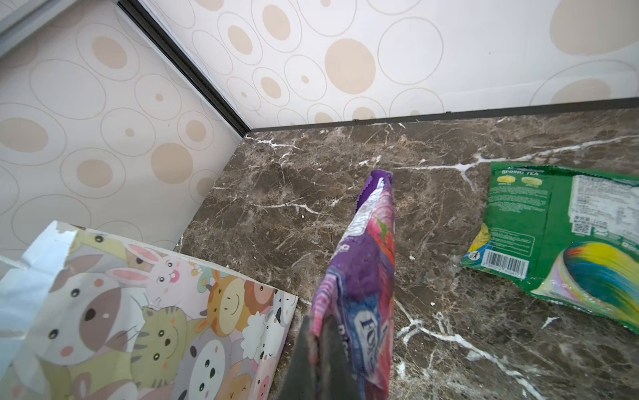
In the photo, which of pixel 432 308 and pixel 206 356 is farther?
pixel 432 308

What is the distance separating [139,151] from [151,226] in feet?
0.597

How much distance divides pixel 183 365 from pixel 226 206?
1.341 ft

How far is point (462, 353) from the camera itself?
23.6cm

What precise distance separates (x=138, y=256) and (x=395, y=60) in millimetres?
440

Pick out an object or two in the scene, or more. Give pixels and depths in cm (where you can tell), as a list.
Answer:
- Spring Tea packet [553,214]: 23.3 cm
- purple packet [363,249]

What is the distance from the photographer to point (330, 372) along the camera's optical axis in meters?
0.063

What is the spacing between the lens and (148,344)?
170mm

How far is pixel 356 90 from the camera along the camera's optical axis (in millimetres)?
471

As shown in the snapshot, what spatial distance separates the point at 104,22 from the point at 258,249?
1.863 ft

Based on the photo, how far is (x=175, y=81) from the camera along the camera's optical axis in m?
0.602

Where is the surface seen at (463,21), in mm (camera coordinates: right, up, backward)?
(201, 229, -311)

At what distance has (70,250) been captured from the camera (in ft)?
0.478

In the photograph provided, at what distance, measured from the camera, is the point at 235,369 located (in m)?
0.237

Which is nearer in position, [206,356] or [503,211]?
[206,356]

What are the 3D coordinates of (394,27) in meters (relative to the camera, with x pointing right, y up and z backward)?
(0.118, 0.249, -0.350)

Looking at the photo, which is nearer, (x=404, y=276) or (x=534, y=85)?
(x=404, y=276)

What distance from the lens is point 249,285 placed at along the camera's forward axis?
0.886 ft
